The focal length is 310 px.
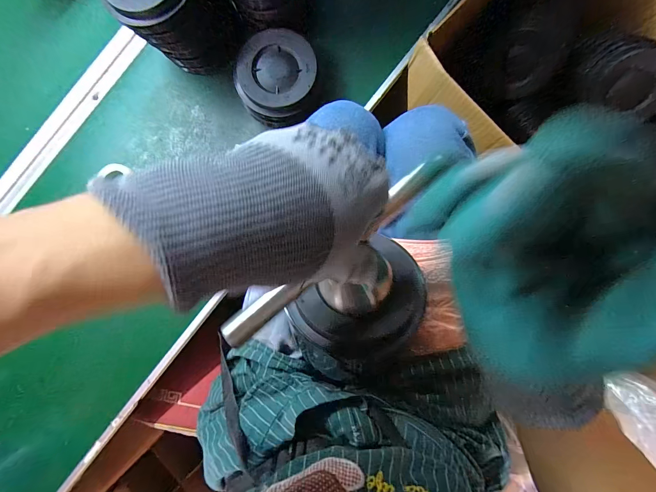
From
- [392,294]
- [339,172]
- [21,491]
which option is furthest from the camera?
[21,491]

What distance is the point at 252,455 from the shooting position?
33.2 cm

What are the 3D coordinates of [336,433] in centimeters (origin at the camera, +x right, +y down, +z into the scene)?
(0.9, 19.5, 32.4)

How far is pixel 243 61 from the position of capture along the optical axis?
1.398 ft

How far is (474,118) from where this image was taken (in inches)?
17.12

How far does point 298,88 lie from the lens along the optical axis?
1.420ft

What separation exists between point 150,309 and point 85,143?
1.385 ft

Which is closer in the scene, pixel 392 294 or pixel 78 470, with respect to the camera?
pixel 392 294

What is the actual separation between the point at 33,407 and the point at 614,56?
113.0 cm

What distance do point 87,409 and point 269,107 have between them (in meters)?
0.705

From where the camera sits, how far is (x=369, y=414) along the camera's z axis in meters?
0.338

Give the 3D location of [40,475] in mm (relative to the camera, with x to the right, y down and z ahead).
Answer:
(-526, 419, 567)

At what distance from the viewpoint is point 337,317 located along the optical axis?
0.260 meters

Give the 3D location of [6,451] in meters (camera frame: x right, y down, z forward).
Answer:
(-0.539, 0.344, 0.521)

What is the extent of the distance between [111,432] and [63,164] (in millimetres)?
410

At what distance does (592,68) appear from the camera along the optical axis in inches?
19.85

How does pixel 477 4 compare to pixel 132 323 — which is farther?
pixel 132 323

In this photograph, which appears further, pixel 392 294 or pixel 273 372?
pixel 273 372

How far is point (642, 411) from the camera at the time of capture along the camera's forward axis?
0.384 meters

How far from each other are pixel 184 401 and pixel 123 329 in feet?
0.970

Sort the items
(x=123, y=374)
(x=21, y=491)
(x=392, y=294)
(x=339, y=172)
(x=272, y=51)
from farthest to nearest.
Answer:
(x=123, y=374) > (x=21, y=491) > (x=272, y=51) > (x=392, y=294) > (x=339, y=172)

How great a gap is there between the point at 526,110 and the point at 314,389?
2.046ft

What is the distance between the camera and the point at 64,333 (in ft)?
1.910
